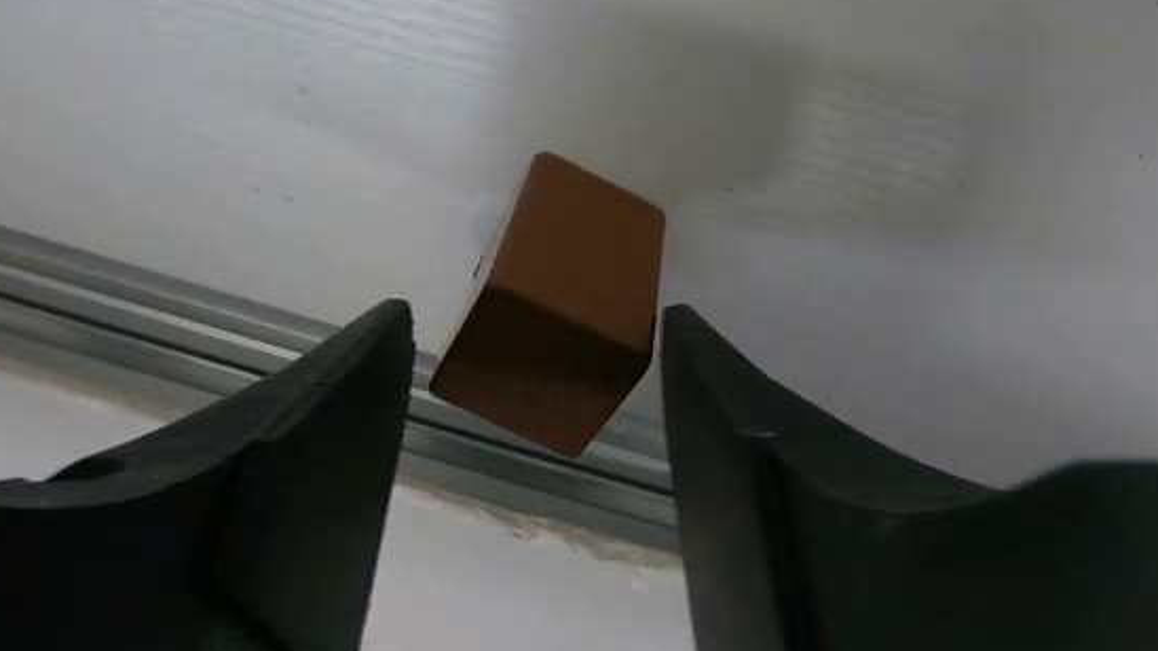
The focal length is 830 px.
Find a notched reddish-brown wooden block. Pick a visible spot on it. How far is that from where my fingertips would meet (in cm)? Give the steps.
Where the fingertips would meet: pixel (533, 322), depth ≈ 14.9 cm
Notched reddish-brown wooden block: pixel (550, 349), depth ≈ 13.8 cm
Ahead = object depth − fingertip depth = 13.8 − 14.9 = -1.1 cm
Right of the fingertips ≈ 0.3 cm
Down from the fingertips ≈ 0.3 cm
Total distance = √(ahead² + right² + down²) = √((-1.1)² + 0.3² + 0.3²) = 1.2 cm
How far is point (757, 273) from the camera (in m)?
0.17
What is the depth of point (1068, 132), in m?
0.14
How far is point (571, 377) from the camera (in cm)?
14.0
